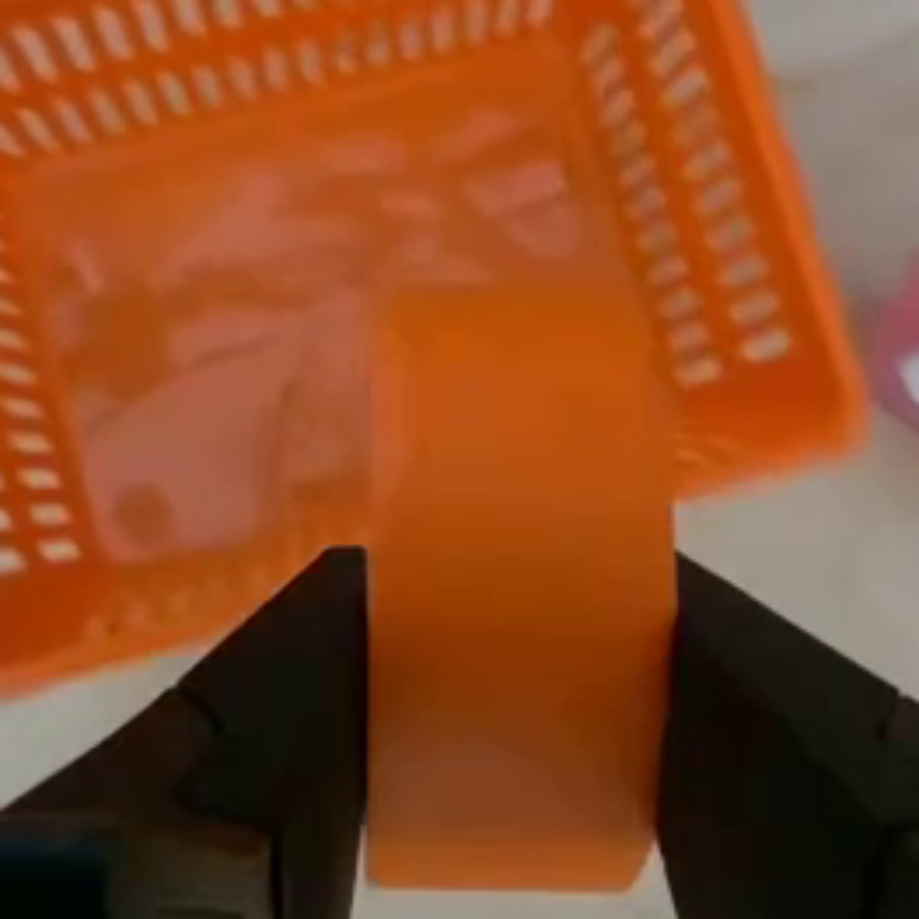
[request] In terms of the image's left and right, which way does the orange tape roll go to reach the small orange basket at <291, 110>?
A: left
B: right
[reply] A
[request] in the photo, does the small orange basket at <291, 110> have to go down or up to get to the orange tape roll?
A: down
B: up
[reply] A
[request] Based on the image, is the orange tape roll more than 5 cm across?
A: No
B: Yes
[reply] A
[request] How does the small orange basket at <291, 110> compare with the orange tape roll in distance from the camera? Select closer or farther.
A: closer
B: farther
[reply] B
